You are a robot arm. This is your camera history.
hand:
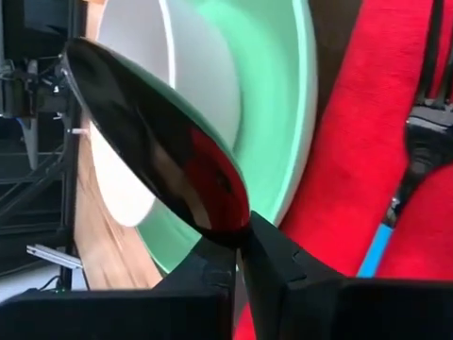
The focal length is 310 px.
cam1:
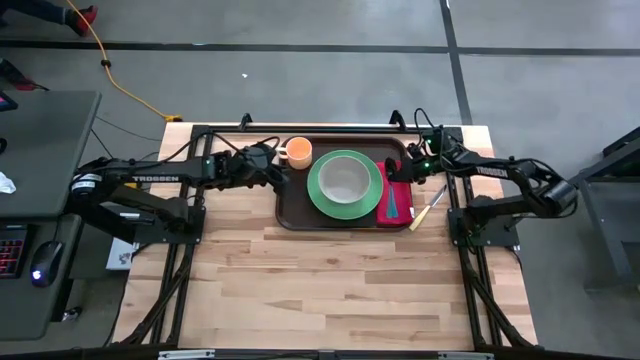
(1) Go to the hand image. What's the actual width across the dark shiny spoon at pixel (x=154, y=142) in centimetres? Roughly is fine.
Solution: 2 cm
